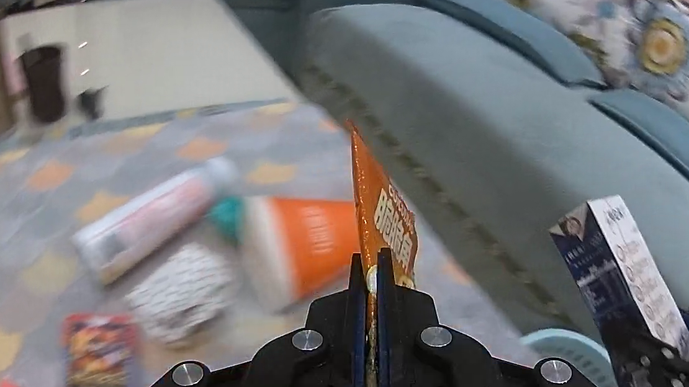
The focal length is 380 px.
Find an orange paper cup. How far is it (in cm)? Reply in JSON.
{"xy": [298, 244], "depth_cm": 29.4}
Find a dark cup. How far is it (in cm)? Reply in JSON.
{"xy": [50, 65], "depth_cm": 34.6}
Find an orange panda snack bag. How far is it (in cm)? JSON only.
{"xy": [385, 219], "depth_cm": 13.1}
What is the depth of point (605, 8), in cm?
93.5
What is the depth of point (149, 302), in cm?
25.1
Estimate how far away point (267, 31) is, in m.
1.23
